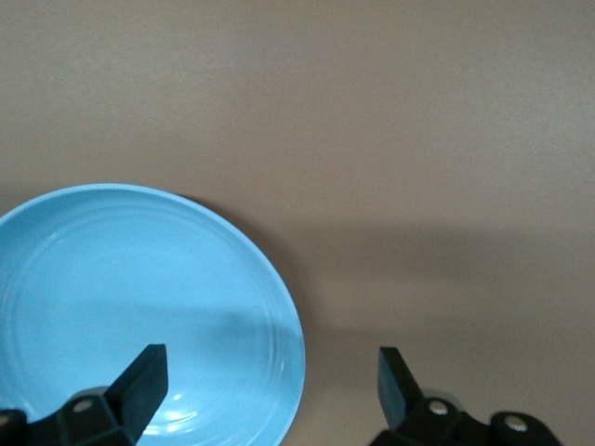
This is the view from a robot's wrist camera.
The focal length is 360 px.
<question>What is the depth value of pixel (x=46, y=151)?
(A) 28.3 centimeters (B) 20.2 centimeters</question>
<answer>B</answer>
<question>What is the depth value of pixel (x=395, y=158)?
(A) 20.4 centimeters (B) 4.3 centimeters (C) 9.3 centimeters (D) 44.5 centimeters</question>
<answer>A</answer>
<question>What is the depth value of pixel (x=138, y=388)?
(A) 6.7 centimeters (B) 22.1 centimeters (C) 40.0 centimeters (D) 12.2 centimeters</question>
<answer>D</answer>
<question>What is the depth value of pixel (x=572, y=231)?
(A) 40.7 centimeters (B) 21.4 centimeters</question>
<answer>B</answer>
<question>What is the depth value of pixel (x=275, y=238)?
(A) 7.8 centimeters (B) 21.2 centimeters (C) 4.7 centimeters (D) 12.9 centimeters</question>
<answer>B</answer>
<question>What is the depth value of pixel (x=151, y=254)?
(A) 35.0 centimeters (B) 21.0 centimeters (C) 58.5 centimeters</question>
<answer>B</answer>
